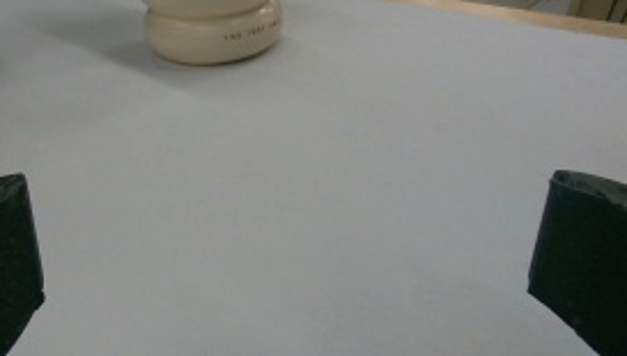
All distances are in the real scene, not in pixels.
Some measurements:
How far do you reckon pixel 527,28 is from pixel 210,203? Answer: approximately 298 mm
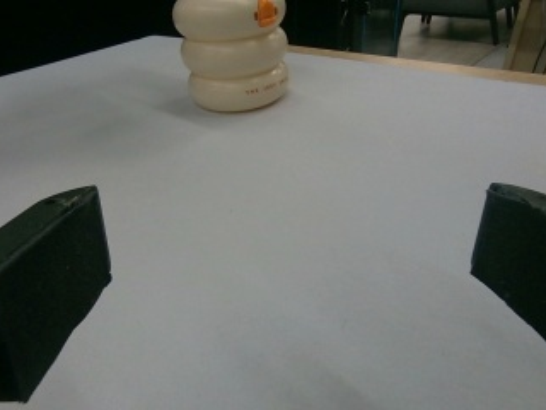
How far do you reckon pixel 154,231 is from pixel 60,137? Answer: approximately 196 mm
